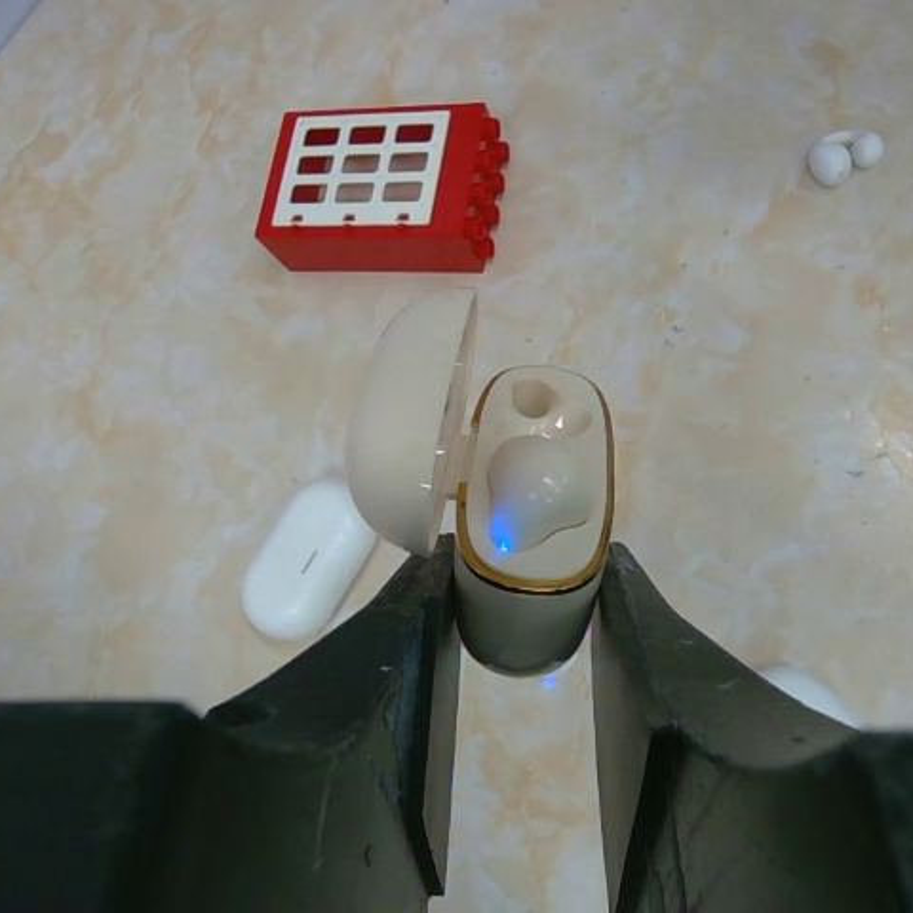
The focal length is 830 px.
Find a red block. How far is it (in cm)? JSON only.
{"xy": [383, 189], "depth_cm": 34.3}
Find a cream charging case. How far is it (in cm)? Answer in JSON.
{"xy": [524, 466], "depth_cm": 11.1}
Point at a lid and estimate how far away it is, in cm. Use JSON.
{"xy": [406, 423], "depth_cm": 11.1}
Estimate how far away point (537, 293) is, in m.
0.350
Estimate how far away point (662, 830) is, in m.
0.068
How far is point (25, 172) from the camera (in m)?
0.446
